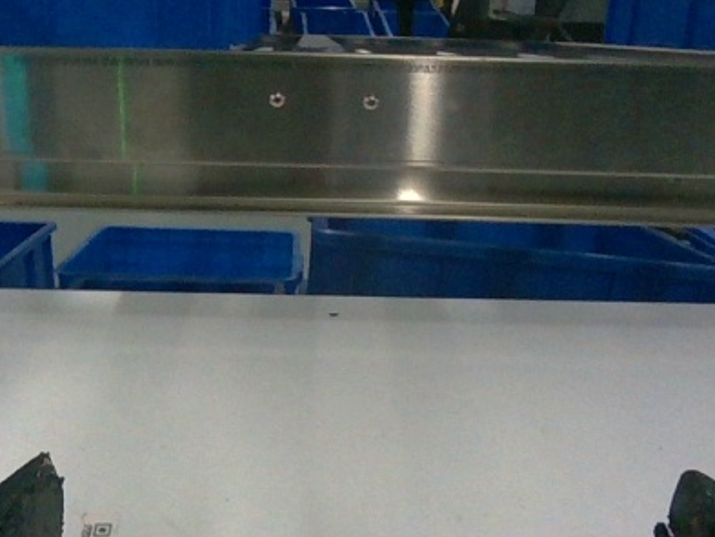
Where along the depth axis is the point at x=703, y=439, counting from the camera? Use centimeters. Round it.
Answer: 43 centimeters
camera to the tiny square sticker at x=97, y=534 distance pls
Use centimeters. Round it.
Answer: 33 centimeters
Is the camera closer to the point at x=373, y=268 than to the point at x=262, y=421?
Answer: nope
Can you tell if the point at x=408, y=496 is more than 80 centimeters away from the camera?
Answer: nope
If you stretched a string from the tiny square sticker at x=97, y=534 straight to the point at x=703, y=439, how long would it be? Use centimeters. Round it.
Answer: 34 centimeters
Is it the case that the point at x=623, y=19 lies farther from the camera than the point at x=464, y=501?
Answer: yep
